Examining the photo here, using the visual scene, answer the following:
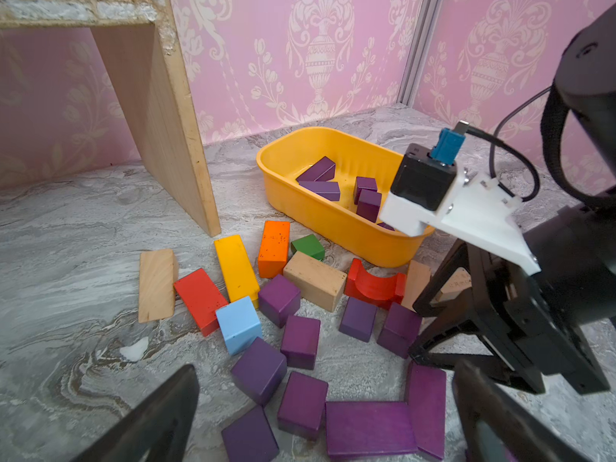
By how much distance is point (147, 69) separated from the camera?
0.239m

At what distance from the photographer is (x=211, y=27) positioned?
1.406ft

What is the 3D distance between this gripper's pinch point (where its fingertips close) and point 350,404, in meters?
0.119

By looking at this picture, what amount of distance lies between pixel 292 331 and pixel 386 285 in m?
0.113

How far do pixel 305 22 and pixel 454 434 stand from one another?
0.626 metres

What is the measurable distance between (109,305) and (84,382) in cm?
6.5

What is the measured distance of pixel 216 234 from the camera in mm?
332

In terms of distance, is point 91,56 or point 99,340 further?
point 91,56

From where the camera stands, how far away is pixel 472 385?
80 millimetres

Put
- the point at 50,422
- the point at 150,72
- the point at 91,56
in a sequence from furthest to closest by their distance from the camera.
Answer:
the point at 91,56, the point at 150,72, the point at 50,422

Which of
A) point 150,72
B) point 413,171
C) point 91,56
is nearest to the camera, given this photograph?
point 413,171

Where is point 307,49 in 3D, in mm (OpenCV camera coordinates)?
(1, -354, 536)

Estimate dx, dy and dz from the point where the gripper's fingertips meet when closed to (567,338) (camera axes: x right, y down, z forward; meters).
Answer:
(0.119, 0.000, 0.021)

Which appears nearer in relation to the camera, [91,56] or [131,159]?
[91,56]

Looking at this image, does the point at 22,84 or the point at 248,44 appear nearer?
the point at 22,84

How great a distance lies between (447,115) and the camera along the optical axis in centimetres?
70.0

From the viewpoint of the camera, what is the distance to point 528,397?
0.699ft

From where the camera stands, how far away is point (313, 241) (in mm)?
312

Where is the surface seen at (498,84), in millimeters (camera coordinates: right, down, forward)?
(455, -327, 577)

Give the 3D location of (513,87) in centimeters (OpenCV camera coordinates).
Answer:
(47.4, -30.9, 55.7)

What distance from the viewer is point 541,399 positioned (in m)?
0.212

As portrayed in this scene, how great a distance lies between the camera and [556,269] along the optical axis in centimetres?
13.1

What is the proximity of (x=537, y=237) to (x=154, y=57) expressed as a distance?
0.996ft

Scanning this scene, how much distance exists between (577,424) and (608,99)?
254 mm

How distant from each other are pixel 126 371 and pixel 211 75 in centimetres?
43.8

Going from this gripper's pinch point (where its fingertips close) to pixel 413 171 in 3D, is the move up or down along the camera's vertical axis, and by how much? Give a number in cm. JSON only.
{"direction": "up", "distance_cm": 8.2}

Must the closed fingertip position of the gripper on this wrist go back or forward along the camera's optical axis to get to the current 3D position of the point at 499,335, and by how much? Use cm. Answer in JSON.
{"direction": "forward", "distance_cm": 3.9}
